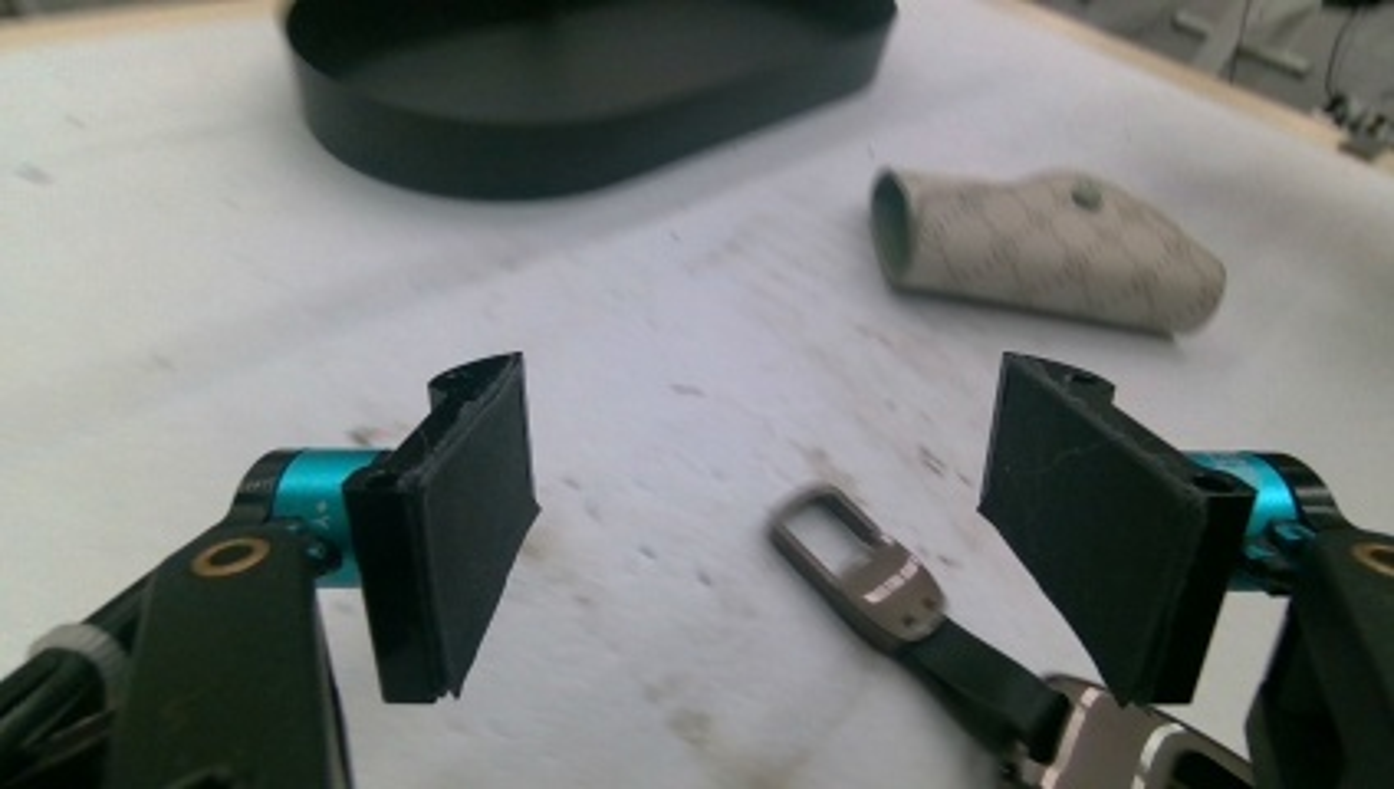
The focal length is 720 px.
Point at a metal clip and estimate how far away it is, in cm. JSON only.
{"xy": [882, 593], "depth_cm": 15.9}
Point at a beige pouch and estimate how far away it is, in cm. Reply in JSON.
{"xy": [1047, 241], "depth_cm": 22.8}
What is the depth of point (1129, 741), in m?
0.137
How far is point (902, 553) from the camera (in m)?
0.168
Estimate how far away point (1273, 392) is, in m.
0.238
